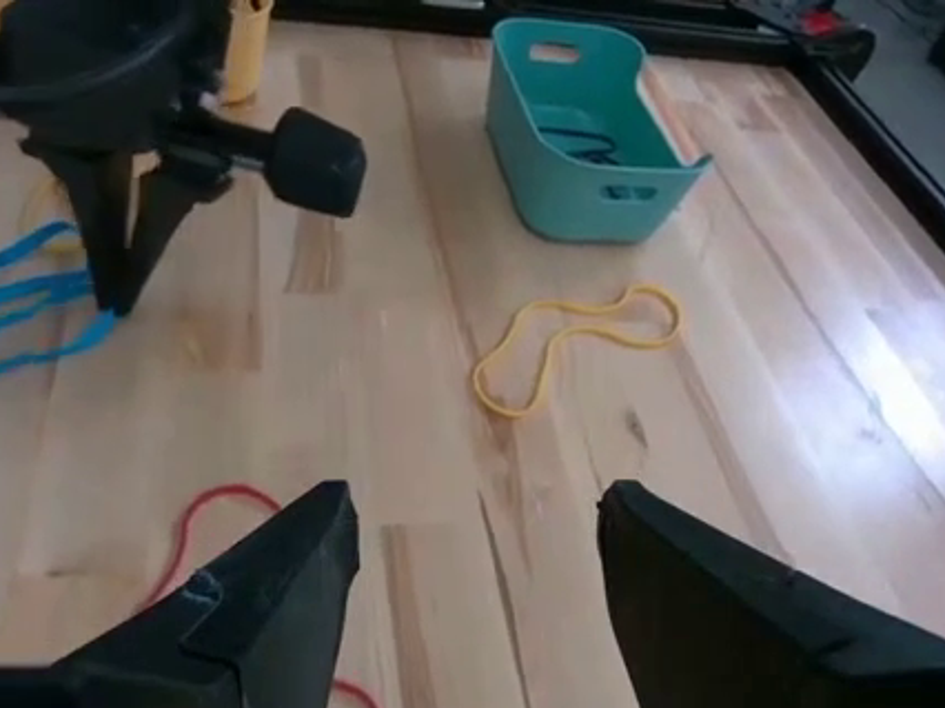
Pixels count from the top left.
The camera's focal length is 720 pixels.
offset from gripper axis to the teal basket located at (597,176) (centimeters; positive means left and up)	[-8.1, 3.2]
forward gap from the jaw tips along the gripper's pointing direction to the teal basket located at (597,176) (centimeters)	29.2
